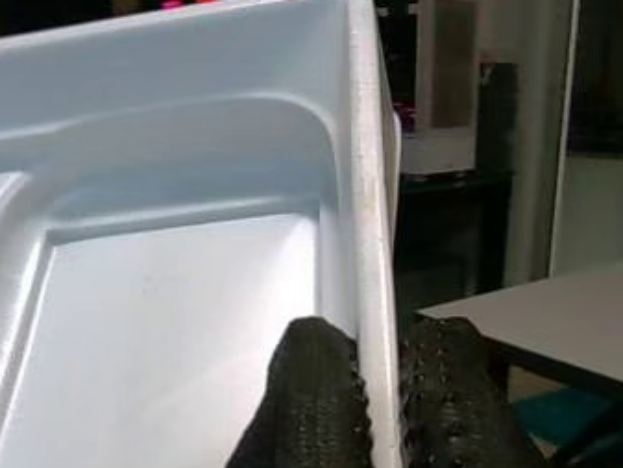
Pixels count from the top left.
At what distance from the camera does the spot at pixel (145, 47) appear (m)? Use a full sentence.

Relative to the camera, the spot at pixel (145, 47) sits at a depth of 0.137 m.

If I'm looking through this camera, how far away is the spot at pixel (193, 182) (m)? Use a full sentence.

Measured from the camera, the spot at pixel (193, 182) is 0.153 m away.

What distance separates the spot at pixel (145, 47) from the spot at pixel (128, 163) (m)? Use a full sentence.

The Euclidean distance from the spot at pixel (145, 47) to the spot at pixel (128, 163) measures 0.026 m.

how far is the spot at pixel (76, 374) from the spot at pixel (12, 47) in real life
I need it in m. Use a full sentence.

The vector from the spot at pixel (12, 47) to the spot at pixel (76, 374) has a length of 0.061 m.

